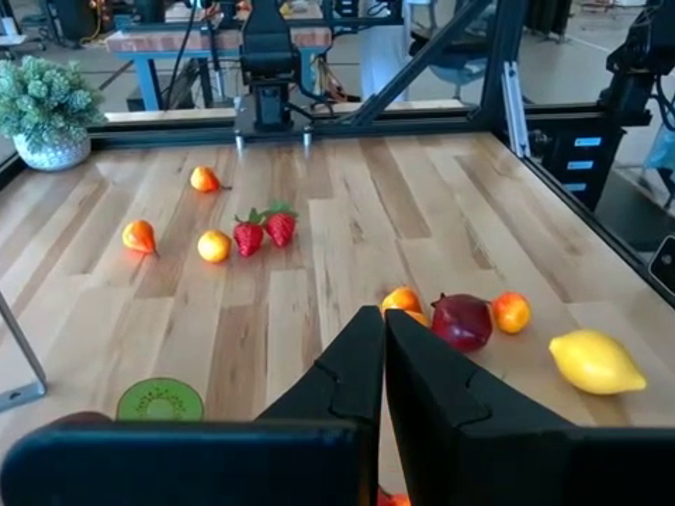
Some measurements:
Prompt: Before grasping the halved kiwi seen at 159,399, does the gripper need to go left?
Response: Yes.

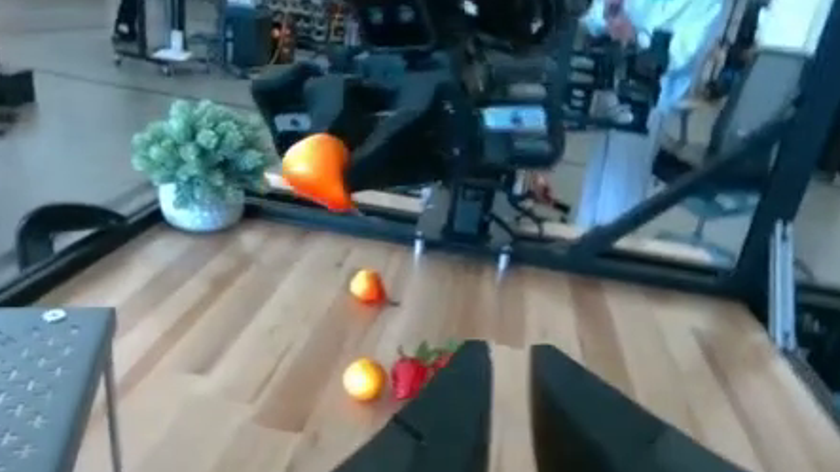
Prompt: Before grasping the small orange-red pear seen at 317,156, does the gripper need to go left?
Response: Yes.

